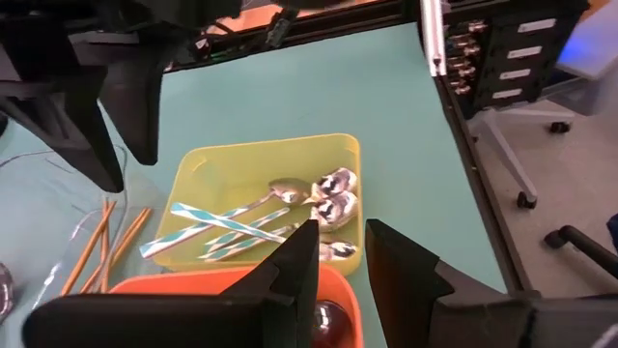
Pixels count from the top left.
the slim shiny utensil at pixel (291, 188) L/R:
left
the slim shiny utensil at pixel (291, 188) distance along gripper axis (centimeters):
20.6
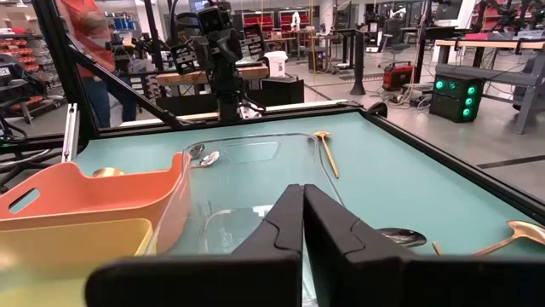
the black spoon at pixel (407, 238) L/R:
right
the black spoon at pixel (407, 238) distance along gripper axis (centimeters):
15.0
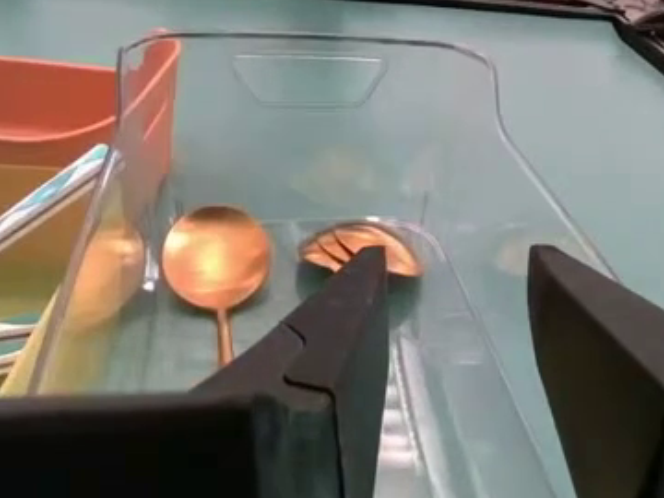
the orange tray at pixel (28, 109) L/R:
left
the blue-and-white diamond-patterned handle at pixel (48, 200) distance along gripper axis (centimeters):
11.8
